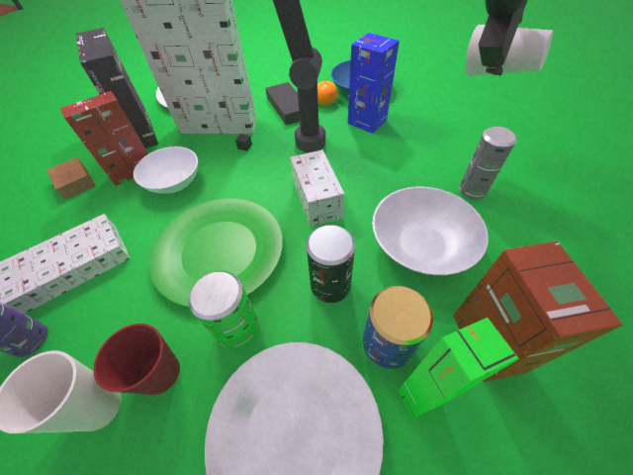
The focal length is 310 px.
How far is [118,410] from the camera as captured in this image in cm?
41.7

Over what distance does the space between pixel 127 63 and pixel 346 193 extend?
915mm

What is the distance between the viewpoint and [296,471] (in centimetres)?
36.9

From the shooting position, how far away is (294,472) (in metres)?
0.37

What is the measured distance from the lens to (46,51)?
3.618 feet

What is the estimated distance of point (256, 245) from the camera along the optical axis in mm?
565

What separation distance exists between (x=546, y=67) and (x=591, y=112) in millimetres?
229

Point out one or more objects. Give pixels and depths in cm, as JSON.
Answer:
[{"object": "can", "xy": [487, 162], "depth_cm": 54.3}, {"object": "box", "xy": [107, 135], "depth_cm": 60.6}, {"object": "bowl", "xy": [166, 169], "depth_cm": 69.3}]

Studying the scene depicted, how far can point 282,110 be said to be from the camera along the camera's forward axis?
0.78 metres

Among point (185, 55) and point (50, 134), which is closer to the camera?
point (185, 55)

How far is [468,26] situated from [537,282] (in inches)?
45.61

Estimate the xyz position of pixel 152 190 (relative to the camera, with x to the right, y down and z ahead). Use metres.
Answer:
(-0.321, -0.092, 0.615)

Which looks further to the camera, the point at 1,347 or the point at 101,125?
the point at 101,125

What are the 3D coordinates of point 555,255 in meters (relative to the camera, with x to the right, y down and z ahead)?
(0.250, 0.019, 0.329)

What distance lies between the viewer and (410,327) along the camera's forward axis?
14.15 inches

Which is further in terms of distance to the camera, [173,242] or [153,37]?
[153,37]

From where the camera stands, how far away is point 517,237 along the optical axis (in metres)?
0.56

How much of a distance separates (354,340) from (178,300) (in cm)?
28.0
